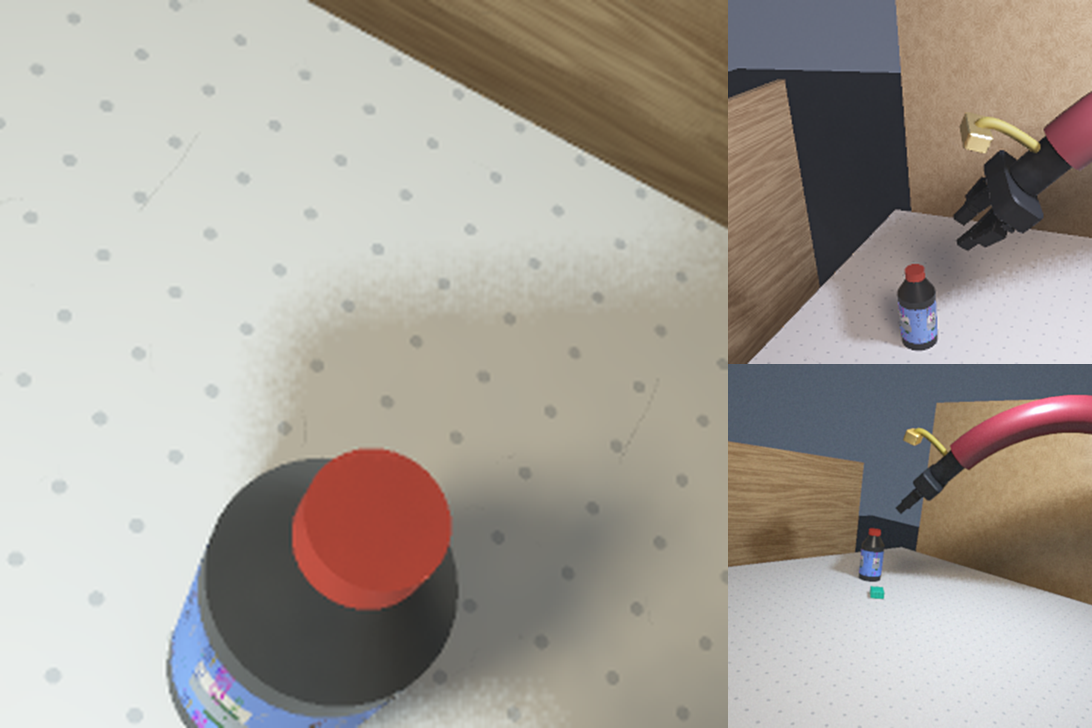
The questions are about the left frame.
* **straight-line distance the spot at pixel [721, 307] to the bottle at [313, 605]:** 0.259 m
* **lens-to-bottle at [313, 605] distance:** 0.247 m
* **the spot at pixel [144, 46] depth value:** 0.443 m
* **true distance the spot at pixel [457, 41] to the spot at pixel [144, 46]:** 0.430 m
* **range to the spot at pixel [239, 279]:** 0.410 m
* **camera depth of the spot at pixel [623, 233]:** 0.458 m
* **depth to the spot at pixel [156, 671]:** 0.345 m
